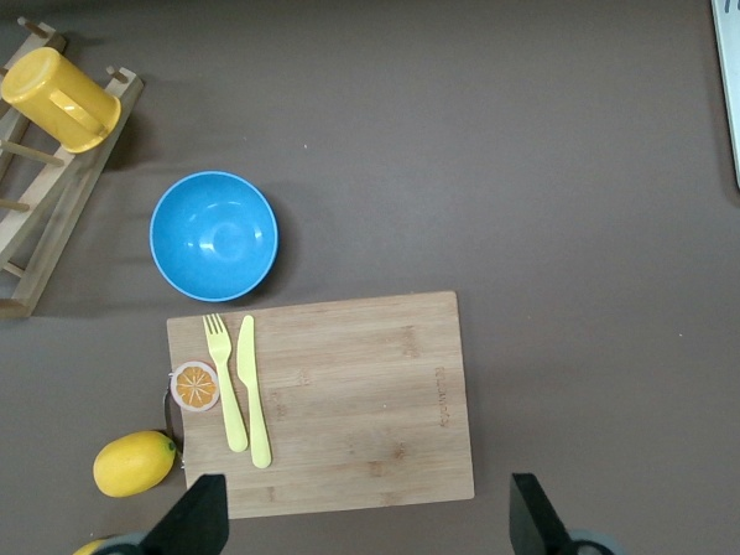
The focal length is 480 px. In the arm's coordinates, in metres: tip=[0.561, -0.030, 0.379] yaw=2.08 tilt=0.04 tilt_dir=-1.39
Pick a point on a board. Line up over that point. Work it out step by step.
Board: at (361, 377)
Where the gripper would land: (403, 333)
Gap right in the picture ≈ -0.047 m
Gap up in the picture ≈ -0.048 m
Picture right, in the arm's axes = (cos(yaw), sin(yaw)) = (cos(2.08), sin(2.08)) = (-0.487, 0.873)
Picture up, in the arm's axes = (-sin(yaw), cos(yaw)) = (-0.873, -0.487)
Move = gap right × picture right + gap up × picture up = -0.047 × (-0.487, 0.873) + (-0.048) × (-0.873, -0.487) = (0.065, -0.018) m
New position = tip + move = (0.561, -0.030) + (0.065, -0.018) = (0.626, -0.048) m
Distance to move = √(0.065² + (-0.018)²) = 0.067 m
Lined up before the move (within 0.02 m)? 0.067 ≥ 0.02, so no
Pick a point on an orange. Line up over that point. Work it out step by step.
Orange: at (193, 380)
Where the gripper would land: (403, 333)
Gap right in the picture ≈ -0.237 m
Gap up in the picture ≈ -0.049 m
Picture right, in the arm's axes = (cos(yaw), sin(yaw)) = (cos(2.08), sin(2.08)) = (-0.487, 0.873)
Picture up, in the arm's axes = (-sin(yaw), cos(yaw)) = (-0.873, -0.487)
Move = gap right × picture right + gap up × picture up = -0.237 × (-0.487, 0.873) + (-0.049) × (-0.873, -0.487) = (0.158, -0.183) m
New position = tip + move = (0.561, -0.030) + (0.158, -0.183) = (0.719, -0.213) m
Distance to move = √(0.158² + (-0.183)²) = 0.242 m
Lined up before the move (within 0.02 m)? 0.242 ≥ 0.02, so no
